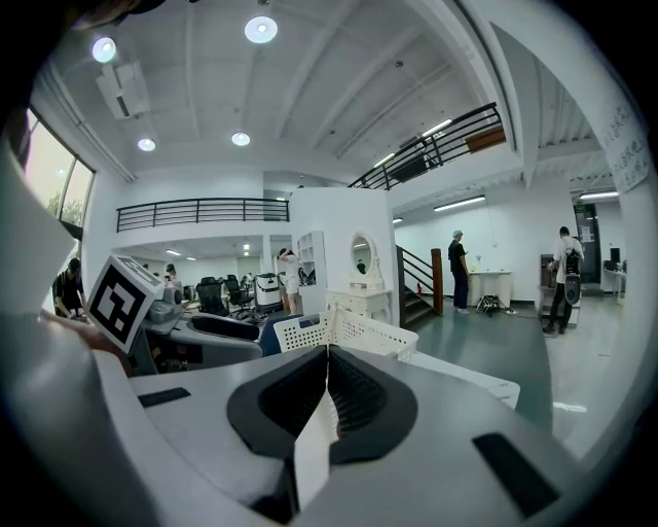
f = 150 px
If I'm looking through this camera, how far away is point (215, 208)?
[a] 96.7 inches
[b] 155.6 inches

[b]

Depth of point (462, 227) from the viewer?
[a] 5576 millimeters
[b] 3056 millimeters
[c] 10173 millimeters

[b]

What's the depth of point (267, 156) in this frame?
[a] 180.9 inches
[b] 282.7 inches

[a]

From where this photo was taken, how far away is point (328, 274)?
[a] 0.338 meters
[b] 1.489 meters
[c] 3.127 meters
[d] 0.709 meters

[c]

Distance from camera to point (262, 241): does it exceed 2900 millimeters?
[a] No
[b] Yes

[b]

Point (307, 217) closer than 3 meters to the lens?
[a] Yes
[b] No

[b]

